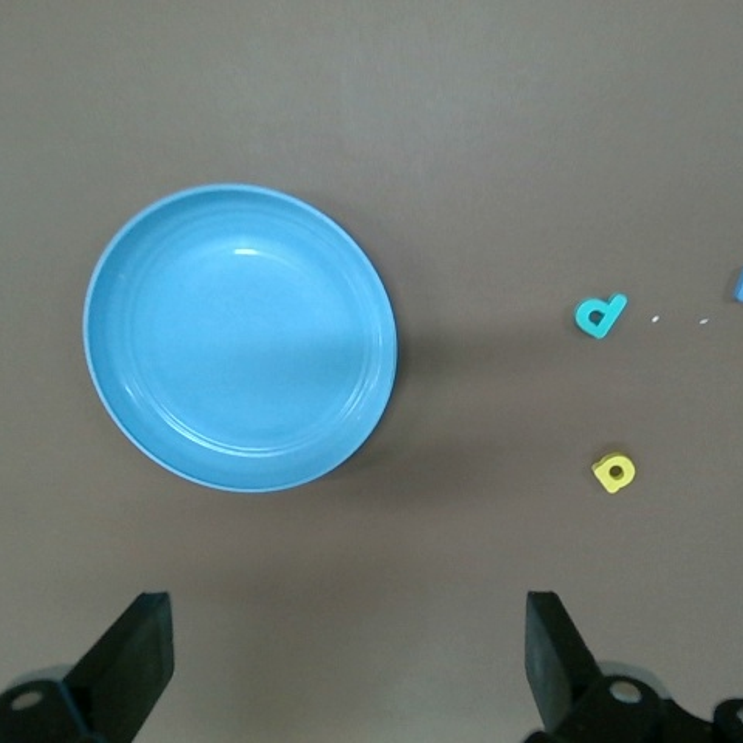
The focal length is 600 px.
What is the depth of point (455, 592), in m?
0.449
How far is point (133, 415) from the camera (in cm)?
39.5
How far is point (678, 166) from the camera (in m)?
0.369
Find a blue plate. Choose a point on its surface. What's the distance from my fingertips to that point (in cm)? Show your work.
Where the fingertips would meet: pixel (350, 605), depth ≈ 16.4 cm
Blue plate: pixel (240, 336), depth ≈ 39.3 cm
Forward = object depth − fingertip depth = 39.3 − 16.4 = 22.9 cm
Right of the fingertips ≈ -8.7 cm
Down from the fingertips ≈ -9.0 cm
Distance = √(forward² + right² + down²) = √(22.9² + (-8.7)² + (-9.0)²) = 26.1 cm
